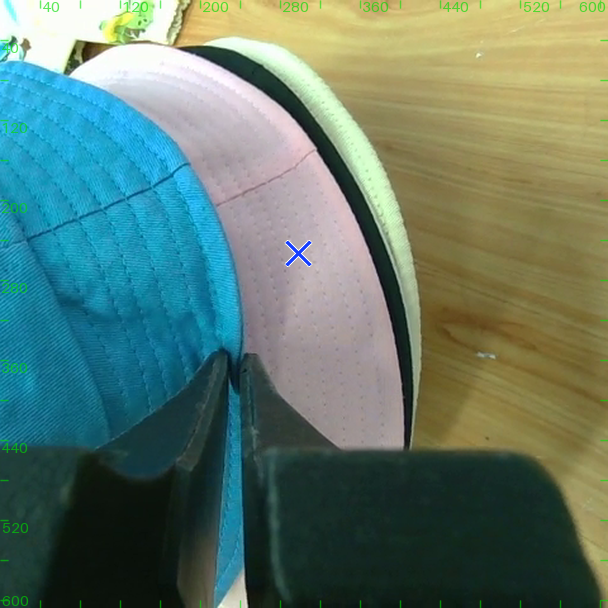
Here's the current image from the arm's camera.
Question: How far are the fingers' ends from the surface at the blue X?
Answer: 4.4cm.

